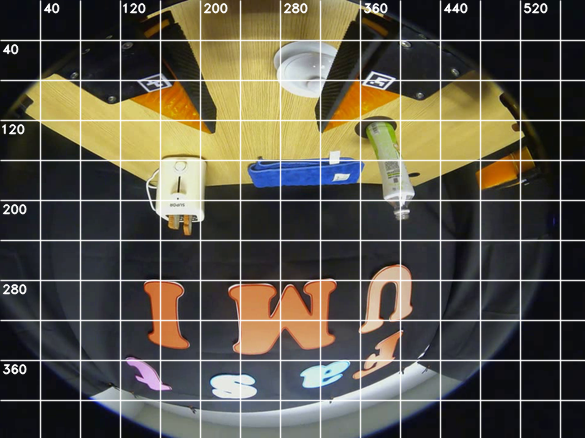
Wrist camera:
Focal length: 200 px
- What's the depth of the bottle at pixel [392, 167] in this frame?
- 30.6 cm
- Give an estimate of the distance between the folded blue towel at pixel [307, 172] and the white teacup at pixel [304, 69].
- 42.6 cm
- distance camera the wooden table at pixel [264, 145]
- 43.2 cm
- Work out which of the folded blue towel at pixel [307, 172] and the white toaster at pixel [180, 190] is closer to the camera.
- The white toaster
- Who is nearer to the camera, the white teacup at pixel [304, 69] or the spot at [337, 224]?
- The white teacup at pixel [304, 69]
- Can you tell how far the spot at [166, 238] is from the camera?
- 58.5 cm
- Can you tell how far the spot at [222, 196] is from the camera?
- 66.2 cm
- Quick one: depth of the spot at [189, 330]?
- 52.4 cm
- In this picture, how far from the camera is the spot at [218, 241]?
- 62.6 cm
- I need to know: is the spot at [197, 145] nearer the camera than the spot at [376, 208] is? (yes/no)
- Yes
